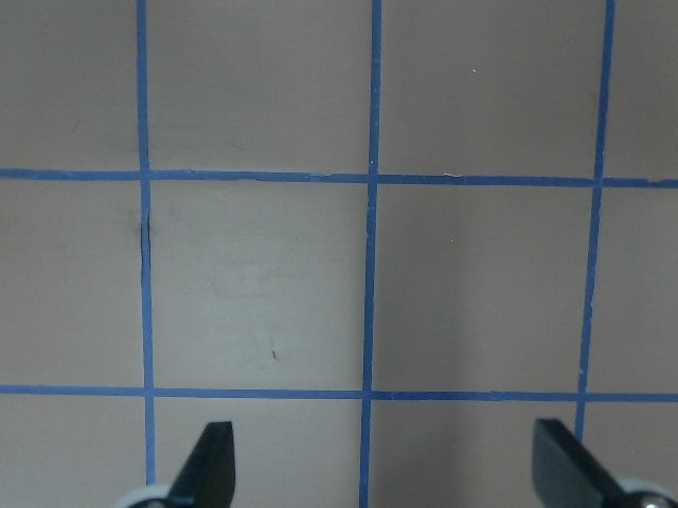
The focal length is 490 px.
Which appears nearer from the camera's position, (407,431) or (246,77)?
(246,77)

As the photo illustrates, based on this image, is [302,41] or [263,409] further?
[263,409]

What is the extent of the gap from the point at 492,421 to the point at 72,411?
467 millimetres

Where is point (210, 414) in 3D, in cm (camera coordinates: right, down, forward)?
(-14.8, 17.9, 54.4)

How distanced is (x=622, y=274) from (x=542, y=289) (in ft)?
0.289

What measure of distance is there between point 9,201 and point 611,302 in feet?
2.159

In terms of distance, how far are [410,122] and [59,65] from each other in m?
0.368

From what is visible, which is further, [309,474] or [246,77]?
[309,474]

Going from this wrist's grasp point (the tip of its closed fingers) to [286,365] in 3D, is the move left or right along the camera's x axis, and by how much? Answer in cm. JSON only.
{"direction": "left", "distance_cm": 7.5}

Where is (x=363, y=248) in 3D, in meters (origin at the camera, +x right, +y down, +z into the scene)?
(0.022, -0.005, 0.527)

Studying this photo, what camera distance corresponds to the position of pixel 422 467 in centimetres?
55.3

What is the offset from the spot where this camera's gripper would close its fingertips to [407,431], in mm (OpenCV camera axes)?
(59, 141, 388)

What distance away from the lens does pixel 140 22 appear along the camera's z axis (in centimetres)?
50.1

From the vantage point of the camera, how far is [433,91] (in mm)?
511

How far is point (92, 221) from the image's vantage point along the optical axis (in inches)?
20.52

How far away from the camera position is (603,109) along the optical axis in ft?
1.688

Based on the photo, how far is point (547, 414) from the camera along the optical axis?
54.8 cm

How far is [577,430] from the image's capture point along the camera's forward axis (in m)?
0.550

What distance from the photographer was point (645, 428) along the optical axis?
55.0 centimetres

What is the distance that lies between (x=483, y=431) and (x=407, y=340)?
0.136m

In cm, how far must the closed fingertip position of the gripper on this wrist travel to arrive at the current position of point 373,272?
37.2

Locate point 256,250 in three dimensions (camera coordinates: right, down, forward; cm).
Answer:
(-9.3, -0.3, 52.6)

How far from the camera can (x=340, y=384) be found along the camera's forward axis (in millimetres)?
542

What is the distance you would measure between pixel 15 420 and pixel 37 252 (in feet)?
0.631

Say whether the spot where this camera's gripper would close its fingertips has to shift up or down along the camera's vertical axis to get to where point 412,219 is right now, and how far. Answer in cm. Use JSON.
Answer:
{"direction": "up", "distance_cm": 9.5}
